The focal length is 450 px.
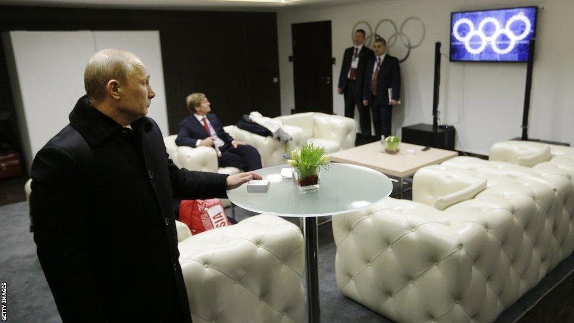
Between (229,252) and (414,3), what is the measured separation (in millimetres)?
5232

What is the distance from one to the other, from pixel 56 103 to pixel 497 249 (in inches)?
205

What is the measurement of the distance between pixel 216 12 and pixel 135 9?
135 centimetres

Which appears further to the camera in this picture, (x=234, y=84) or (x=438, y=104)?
(x=234, y=84)

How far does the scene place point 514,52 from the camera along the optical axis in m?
5.03

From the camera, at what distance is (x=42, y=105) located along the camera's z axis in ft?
17.7

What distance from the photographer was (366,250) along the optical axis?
2.32 meters

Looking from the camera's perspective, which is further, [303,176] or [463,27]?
[463,27]

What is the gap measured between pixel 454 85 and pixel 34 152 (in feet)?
17.6

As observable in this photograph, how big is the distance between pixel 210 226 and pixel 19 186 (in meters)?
3.93

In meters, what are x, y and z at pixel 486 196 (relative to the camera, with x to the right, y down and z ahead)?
(1.04, 0.18, 2.33)

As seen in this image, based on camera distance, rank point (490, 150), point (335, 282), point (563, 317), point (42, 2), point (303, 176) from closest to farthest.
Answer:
point (303, 176), point (563, 317), point (335, 282), point (490, 150), point (42, 2)

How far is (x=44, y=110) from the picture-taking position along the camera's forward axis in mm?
5402

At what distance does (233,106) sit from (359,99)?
229cm

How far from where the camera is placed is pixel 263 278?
195 cm

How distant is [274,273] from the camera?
6.50ft

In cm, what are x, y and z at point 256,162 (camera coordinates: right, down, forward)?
(-28, 1, 419)

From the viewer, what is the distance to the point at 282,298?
2047 mm

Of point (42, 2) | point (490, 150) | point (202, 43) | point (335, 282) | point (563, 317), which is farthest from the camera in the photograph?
point (202, 43)

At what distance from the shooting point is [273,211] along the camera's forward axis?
1.69 meters

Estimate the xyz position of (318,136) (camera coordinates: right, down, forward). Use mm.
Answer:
(371, -292, 5262)

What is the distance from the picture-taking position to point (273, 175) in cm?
220
